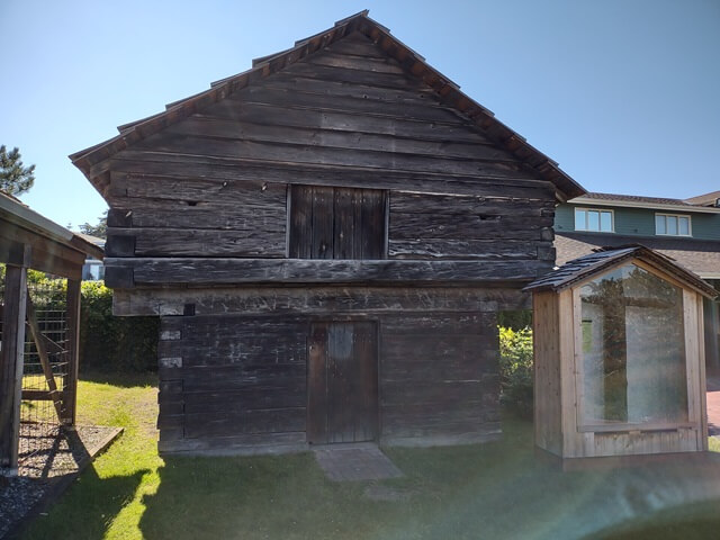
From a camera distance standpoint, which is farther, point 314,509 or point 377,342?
point 377,342

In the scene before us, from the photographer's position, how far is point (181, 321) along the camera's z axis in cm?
776

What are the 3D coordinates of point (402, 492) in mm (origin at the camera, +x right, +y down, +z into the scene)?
(563, 2966, 6457)

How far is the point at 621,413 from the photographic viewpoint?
7305 millimetres

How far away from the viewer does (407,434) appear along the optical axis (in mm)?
8570

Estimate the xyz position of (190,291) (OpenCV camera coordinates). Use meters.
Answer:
(-2.72, 0.35, 7.77)

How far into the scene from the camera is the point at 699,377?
23.6ft

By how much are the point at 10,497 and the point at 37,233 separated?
353 cm

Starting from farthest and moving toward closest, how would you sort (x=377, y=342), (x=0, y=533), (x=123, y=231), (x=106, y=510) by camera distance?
1. (x=377, y=342)
2. (x=123, y=231)
3. (x=106, y=510)
4. (x=0, y=533)

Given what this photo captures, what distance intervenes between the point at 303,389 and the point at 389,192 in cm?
372

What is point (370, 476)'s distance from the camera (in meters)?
6.98

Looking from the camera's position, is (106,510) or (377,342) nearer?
(106,510)

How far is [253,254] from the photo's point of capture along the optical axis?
7.81 metres

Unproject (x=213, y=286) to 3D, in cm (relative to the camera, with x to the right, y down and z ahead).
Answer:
(-238, 26, 783)

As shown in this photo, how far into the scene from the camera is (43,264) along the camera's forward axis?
24.3ft

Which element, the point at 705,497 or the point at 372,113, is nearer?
the point at 705,497

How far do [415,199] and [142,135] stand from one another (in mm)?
4569

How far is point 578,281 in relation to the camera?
22.8ft

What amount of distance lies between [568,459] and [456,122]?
5933 millimetres

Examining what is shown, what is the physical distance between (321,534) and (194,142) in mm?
5902

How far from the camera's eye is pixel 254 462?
7.50 m

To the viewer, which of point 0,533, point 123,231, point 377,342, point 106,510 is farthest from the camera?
point 377,342

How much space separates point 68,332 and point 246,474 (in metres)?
4.73
